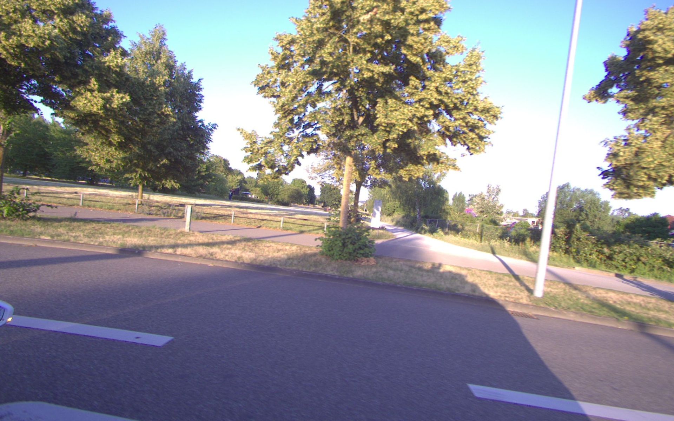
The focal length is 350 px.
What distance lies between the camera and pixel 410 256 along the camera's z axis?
1328 centimetres

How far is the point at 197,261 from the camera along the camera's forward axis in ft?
25.8

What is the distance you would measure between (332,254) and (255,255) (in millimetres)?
2153

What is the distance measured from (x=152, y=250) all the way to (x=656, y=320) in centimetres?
1128

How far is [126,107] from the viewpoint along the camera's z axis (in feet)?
35.7

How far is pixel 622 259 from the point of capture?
19032mm

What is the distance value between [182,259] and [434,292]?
5672mm

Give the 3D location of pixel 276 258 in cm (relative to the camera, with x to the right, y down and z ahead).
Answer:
(-164, 99, 919)

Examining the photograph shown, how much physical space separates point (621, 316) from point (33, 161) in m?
57.9

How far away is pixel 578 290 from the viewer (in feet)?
34.6

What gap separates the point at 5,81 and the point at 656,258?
2795 centimetres

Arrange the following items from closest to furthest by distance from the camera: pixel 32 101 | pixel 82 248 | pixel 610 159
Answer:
pixel 82 248, pixel 610 159, pixel 32 101

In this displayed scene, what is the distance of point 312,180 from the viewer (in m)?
19.6

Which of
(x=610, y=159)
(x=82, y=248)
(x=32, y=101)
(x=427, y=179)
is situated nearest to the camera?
(x=82, y=248)

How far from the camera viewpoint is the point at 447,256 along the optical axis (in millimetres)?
14709

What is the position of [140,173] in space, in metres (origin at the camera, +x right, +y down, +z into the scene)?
(-9.63, -2.19, 16.88)

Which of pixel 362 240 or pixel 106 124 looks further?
pixel 106 124

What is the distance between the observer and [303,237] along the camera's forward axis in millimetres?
15198

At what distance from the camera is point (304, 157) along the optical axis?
404 inches

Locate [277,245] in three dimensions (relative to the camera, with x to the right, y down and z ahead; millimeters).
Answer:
(-2123, 838, 12006)

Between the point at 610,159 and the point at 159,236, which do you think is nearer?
the point at 610,159

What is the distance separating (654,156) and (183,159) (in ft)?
59.0

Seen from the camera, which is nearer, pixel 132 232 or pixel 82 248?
pixel 82 248
